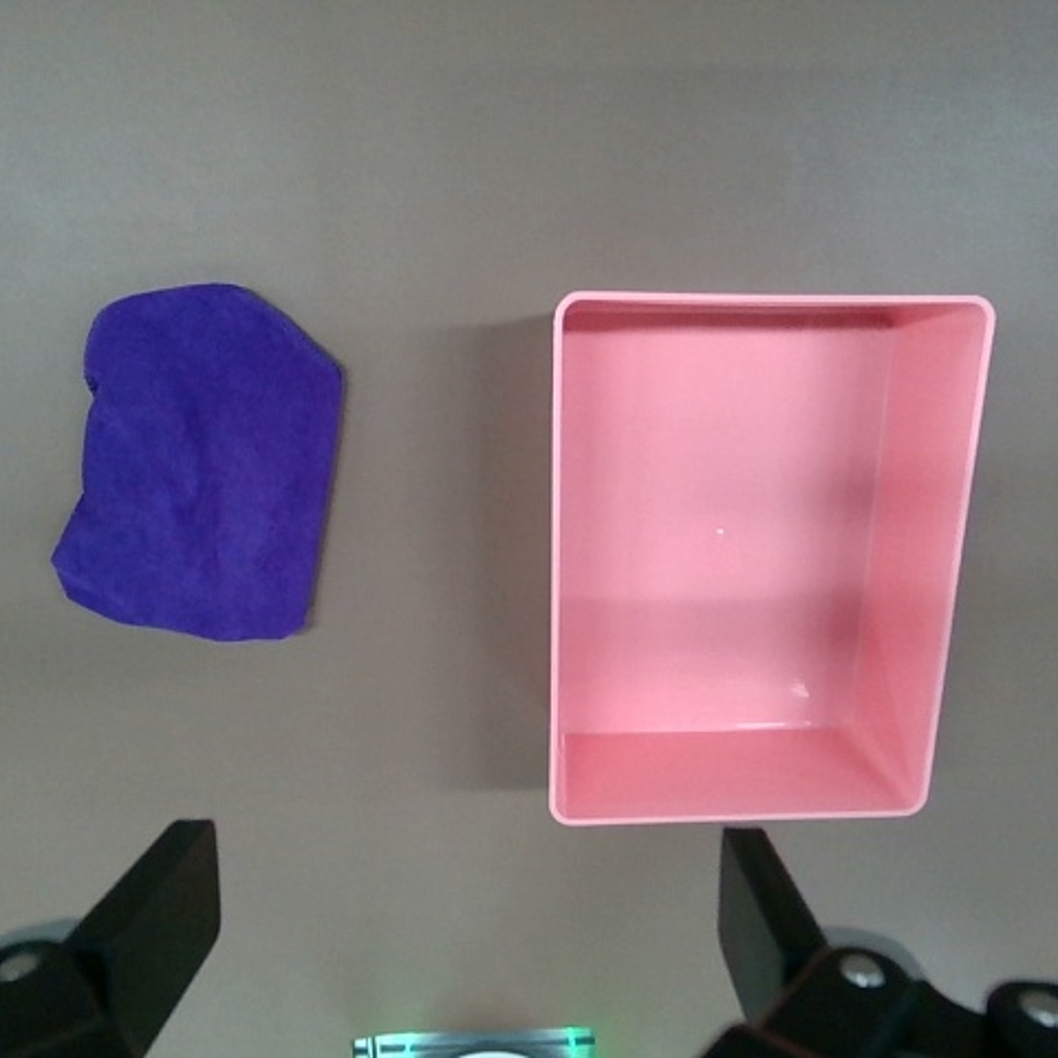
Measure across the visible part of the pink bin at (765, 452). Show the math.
Real size ~ 25.3 cm
Edge pixels: (554, 558), (958, 562)
Size in the image = sqrt((958 - 554)**2 + (562 - 558)**2) = 404 px
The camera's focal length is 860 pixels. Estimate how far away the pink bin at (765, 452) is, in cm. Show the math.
Depth = focal length * real size / size in the image = 860 * 25.3 / 404 = 53.9 cm
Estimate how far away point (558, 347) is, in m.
0.456
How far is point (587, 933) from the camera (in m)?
0.677
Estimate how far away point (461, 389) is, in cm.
56.1
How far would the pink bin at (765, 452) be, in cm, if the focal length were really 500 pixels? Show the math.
Depth = focal length * real size / size in the image = 500 * 25.3 / 404 = 31.3 cm
